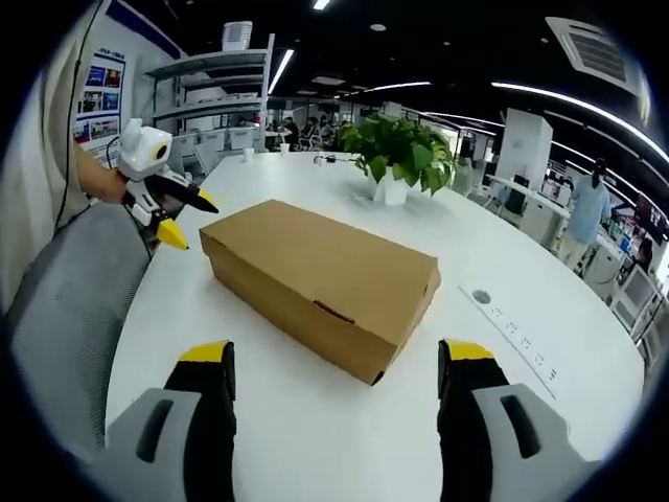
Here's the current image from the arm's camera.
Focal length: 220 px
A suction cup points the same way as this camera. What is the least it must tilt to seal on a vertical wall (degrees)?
33
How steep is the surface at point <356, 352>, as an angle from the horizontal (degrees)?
88
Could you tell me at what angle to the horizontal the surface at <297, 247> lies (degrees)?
1
